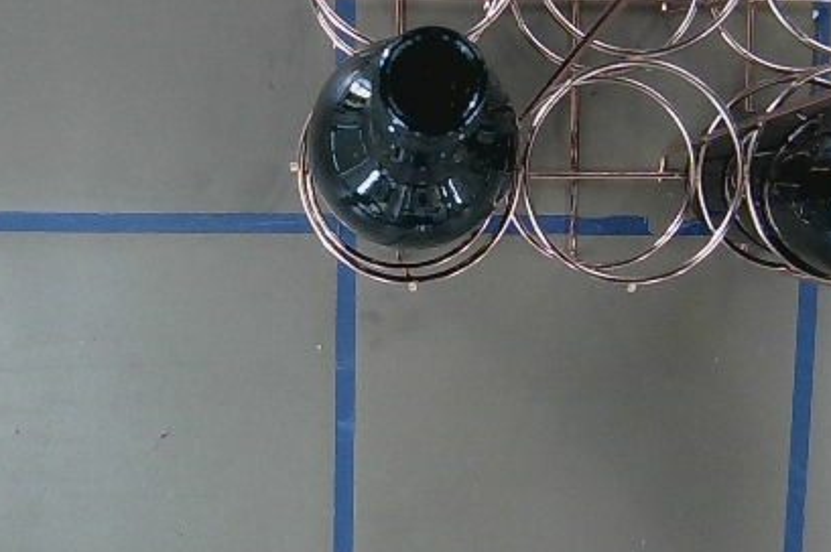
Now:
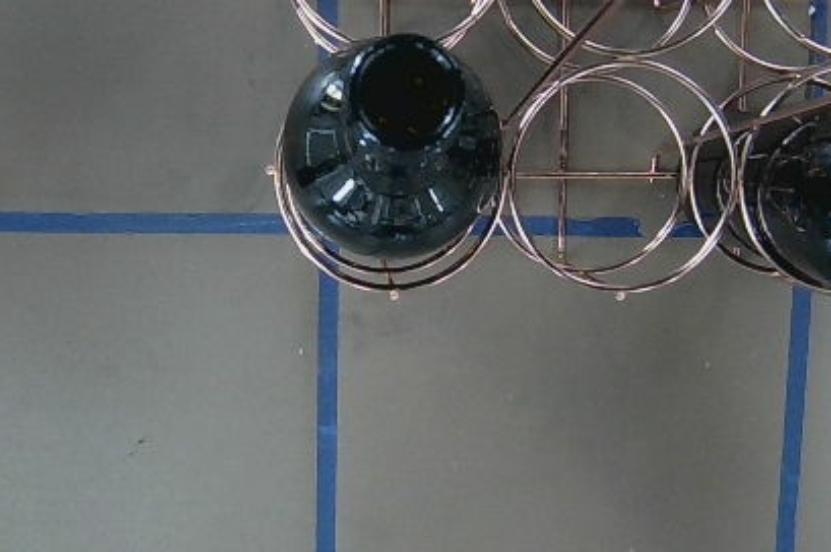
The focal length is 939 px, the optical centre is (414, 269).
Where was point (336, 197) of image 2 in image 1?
[360, 189]
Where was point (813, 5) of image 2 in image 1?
[817, 9]
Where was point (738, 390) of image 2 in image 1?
[747, 385]
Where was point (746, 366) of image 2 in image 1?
[755, 361]
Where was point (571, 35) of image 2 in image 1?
[582, 35]
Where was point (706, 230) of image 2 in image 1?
[713, 226]
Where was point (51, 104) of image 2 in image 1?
[79, 108]
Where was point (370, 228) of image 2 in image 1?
[392, 218]
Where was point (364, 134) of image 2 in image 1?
[393, 121]
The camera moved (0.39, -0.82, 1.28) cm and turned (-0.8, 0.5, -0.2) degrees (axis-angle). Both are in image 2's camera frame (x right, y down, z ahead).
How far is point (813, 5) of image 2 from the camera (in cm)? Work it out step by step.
Same point in image 1: (817, 9)
Lens distortion: small
Without the rotation = (817, 9) rotated by (0.8, -0.5, 0.2) degrees = (810, -3)
Disparity in y = -3 - 5 = -8 px, too small to triangulate
Estimated depth: about 45.6 cm
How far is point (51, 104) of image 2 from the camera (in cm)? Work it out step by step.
Same point in image 1: (79, 108)
Lens distortion: small
Without the rotation = (79, 108) rotated by (0.8, -0.5, 0.2) degrees = (69, 93)
Disparity in x = 69 - 51 = 18 px
Pixels from centre = 69 - 414 = -345 px
Depth = (focal length * move right - pixels from centre * move ahead) / disparity = (939 * 0.39 - (-345) * 1.28) / 18 = (366.21 - (-441.6)) / 18 = 807.81 / 18 = 44.9 cm
